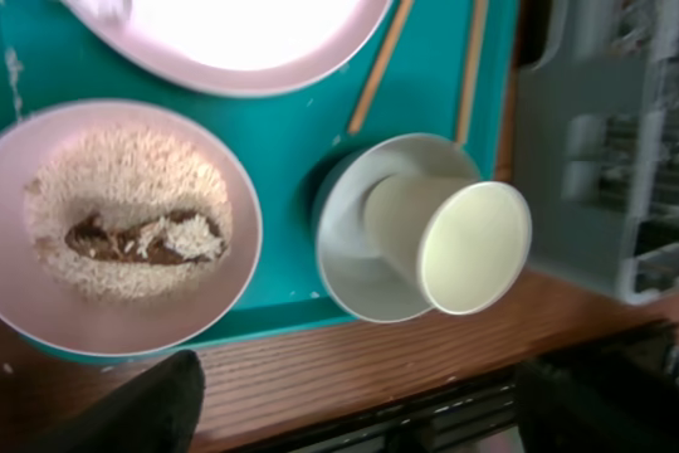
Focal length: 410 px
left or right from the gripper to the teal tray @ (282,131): left
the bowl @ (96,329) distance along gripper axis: 8.6 centimeters
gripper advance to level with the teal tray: 17.3 centimeters
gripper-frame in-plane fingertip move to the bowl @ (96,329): 13.0 centimeters left / 6.0 centimeters down
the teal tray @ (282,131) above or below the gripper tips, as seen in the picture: above
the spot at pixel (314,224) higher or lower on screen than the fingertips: higher
